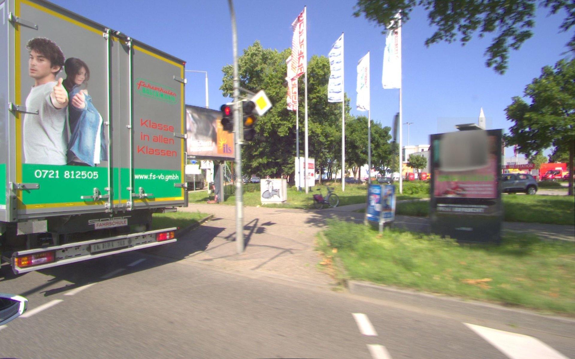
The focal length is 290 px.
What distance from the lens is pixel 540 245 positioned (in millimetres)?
5434

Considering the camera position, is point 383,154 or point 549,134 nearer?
point 549,134

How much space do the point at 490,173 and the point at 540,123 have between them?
41.5 feet

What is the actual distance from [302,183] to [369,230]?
46.4ft

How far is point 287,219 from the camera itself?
34.0ft

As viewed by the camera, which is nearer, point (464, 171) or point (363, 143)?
point (464, 171)

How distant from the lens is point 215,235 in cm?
791

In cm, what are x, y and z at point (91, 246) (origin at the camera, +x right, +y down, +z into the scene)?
(-448, 135, 671)

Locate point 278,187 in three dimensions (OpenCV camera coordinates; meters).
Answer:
(-0.49, 0.13, 14.95)

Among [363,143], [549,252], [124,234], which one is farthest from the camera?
[363,143]

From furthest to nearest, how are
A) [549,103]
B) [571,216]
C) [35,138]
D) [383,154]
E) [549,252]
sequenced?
[383,154], [549,103], [571,216], [549,252], [35,138]

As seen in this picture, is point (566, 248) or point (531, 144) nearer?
point (566, 248)

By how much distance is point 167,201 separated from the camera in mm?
4908

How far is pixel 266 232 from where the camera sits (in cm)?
831

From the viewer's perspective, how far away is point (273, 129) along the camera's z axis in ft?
154

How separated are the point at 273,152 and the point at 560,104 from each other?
119 ft

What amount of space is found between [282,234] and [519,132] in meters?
16.3

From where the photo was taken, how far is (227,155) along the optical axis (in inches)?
718

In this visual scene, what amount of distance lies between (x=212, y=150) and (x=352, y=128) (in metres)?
25.9

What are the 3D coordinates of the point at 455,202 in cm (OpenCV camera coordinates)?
(375, 38, 659)

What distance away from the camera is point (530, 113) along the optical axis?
15298 millimetres

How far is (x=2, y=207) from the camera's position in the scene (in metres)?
3.59

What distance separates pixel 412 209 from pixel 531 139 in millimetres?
10145
